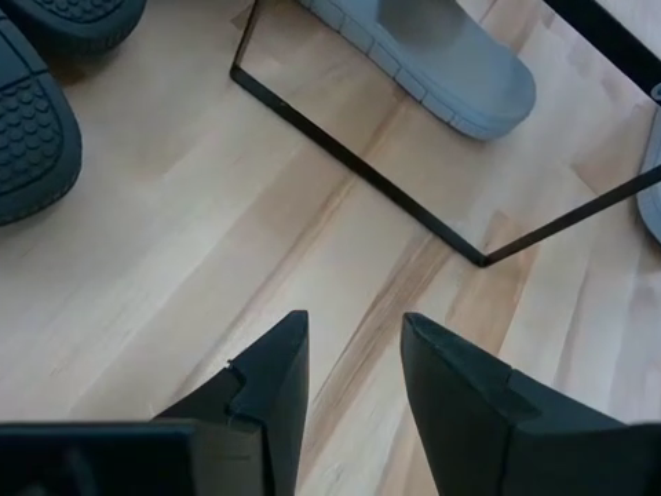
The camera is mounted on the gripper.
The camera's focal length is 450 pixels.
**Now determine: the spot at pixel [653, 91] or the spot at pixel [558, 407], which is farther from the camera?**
the spot at pixel [653, 91]

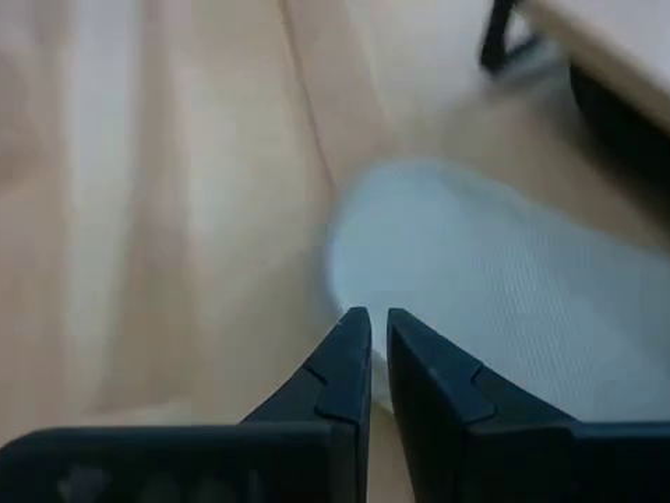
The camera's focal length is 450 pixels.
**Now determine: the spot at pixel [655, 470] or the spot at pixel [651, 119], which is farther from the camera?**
the spot at pixel [651, 119]

